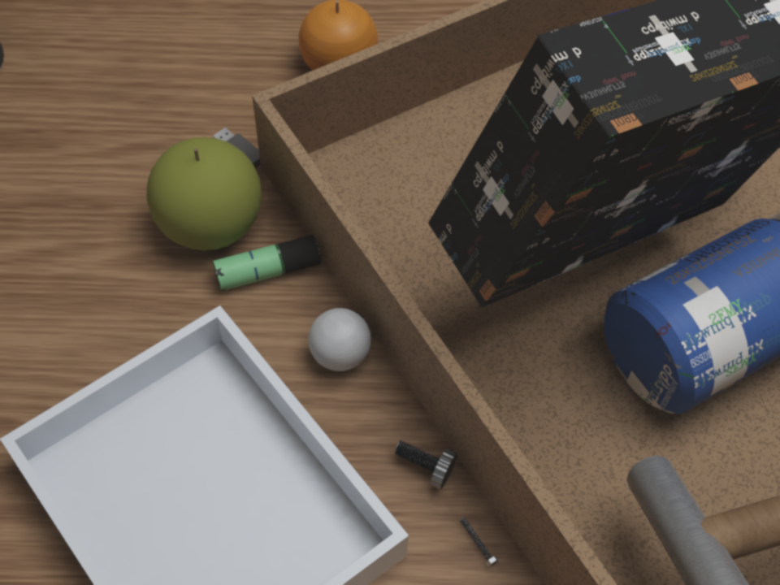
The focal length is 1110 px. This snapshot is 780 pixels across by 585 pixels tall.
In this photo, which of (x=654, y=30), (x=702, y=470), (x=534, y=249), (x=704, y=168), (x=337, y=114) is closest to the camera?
(x=654, y=30)

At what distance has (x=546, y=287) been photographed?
0.752 meters

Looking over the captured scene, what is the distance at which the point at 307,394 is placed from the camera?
70.8 centimetres

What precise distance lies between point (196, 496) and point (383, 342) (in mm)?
155

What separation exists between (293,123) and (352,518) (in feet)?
0.929

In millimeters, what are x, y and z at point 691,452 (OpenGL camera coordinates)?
(186, -99, -686)

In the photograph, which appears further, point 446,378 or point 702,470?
point 702,470

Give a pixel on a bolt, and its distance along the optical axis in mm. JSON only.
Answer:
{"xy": [478, 543], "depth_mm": 650}

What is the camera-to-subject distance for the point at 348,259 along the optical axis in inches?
27.99

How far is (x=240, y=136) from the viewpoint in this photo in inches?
32.09

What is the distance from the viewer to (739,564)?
0.648 meters

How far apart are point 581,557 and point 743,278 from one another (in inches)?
7.93

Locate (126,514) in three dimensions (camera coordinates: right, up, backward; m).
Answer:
(-0.156, -0.132, -0.658)

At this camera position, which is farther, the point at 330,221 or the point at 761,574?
the point at 330,221

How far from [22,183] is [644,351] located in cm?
45.2

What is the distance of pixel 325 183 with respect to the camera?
0.707 meters

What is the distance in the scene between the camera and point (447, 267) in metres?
0.760

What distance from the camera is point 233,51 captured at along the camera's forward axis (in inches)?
34.40
